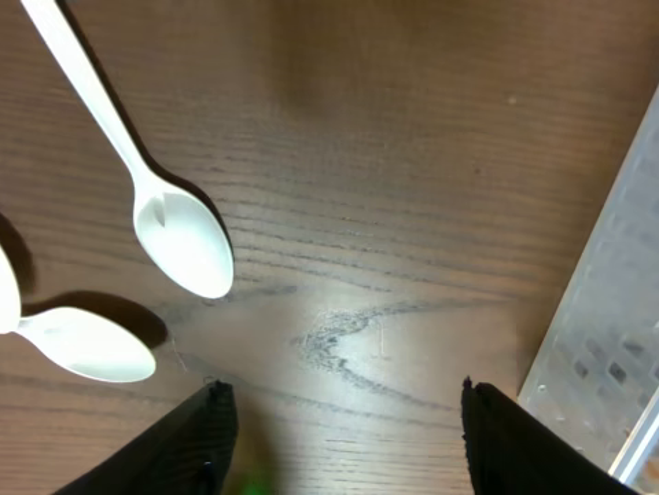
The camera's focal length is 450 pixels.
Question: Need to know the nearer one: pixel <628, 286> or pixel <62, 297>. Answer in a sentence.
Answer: Between pixel <628, 286> and pixel <62, 297>, the one that comes first in depth is pixel <628, 286>.

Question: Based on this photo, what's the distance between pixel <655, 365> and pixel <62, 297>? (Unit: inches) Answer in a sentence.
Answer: The vector from pixel <655, 365> to pixel <62, 297> has a length of 10.1 in.

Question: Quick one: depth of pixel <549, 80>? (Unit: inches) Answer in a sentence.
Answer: From the lens, pixel <549, 80> is about 7.6 in away.

